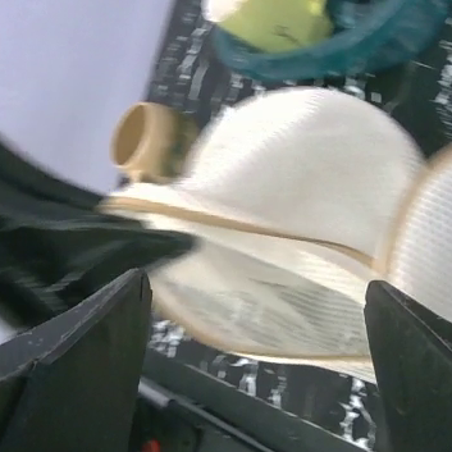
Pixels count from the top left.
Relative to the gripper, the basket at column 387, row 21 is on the right.
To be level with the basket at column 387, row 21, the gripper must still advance 10.4in.
